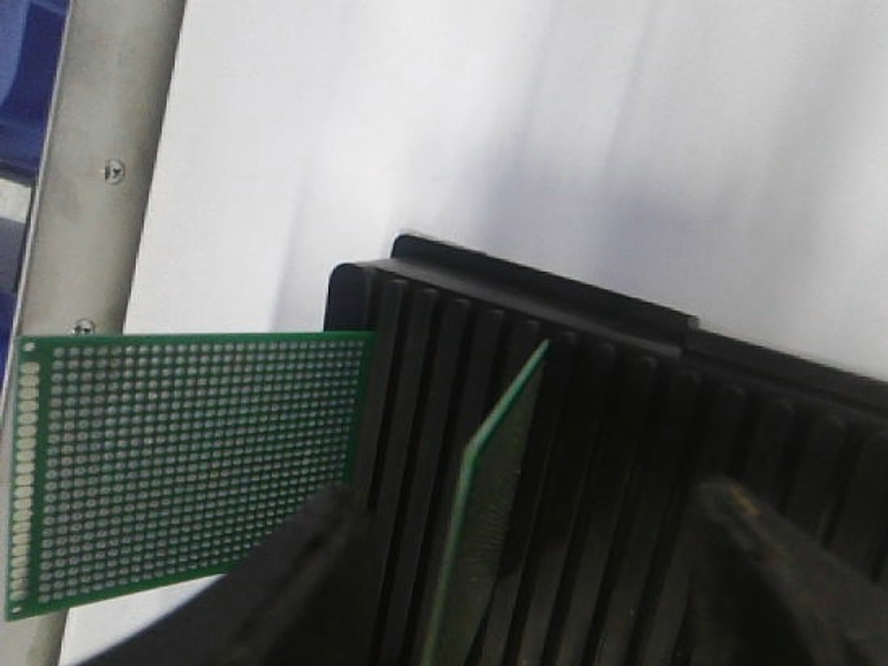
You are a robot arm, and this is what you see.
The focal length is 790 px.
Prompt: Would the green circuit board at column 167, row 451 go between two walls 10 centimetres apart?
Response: yes

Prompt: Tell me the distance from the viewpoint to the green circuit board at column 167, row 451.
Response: 171 millimetres

